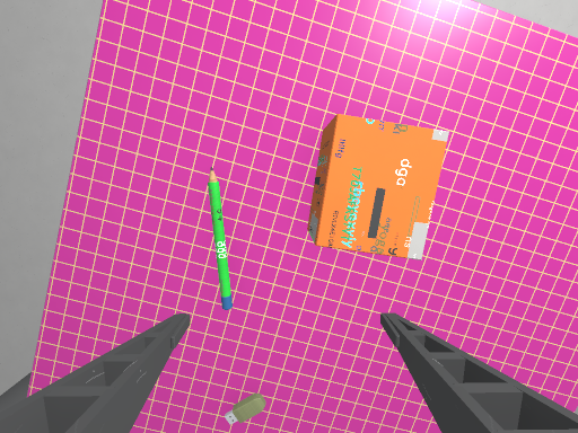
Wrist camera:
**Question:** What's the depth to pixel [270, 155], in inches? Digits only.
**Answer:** 10.9

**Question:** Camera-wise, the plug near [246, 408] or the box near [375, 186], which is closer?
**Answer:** box

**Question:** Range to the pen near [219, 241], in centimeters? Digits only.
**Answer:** 27.6

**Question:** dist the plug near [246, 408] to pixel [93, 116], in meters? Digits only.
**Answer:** 0.341

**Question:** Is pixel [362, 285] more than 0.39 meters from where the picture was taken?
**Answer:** no

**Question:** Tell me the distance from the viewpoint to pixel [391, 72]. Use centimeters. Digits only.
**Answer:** 26.9

